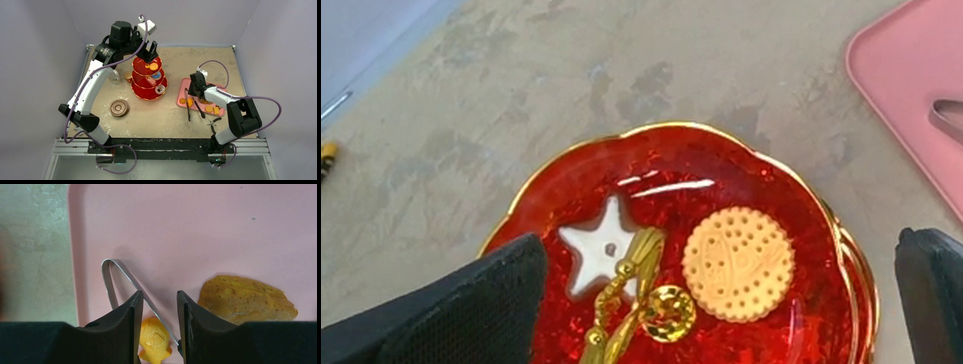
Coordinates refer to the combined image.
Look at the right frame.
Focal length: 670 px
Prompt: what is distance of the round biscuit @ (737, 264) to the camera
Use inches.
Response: 11.2 in

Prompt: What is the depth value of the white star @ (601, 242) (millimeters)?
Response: 299 mm

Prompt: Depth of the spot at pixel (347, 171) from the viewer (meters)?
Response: 0.602 m

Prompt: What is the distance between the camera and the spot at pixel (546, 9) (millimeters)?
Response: 603 mm

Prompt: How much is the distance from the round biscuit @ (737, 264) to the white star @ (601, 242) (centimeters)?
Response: 6.0 cm

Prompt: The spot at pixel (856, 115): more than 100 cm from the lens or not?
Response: No

